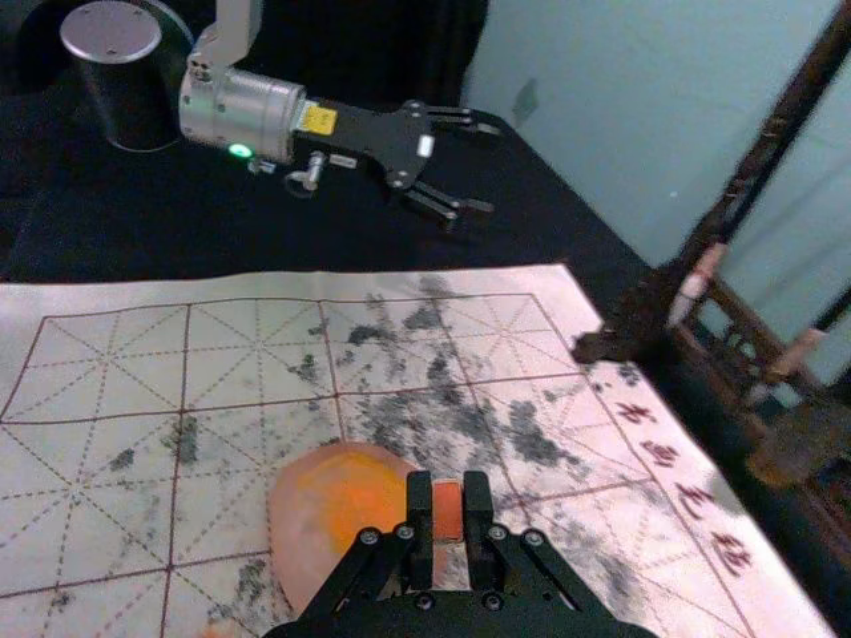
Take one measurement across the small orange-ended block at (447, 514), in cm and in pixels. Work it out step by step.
True size ≈ 1.7 cm
Edge pixels: (447, 481), (448, 541)
Apparent size = √((448 - 447)² + (541 - 481)²) = 60 px
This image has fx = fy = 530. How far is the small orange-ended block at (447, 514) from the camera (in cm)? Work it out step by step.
Distance from the camera = focal length × true size / apparent size = 530 × 1.7 / 60 = 15.0 cm
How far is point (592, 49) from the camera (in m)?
0.628
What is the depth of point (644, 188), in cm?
56.5
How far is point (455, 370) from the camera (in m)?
0.397
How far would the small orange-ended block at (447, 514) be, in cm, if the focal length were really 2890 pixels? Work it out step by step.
Distance from the camera = focal length × true size / apparent size = 2890 × 1.7 / 60 = 81.9 cm
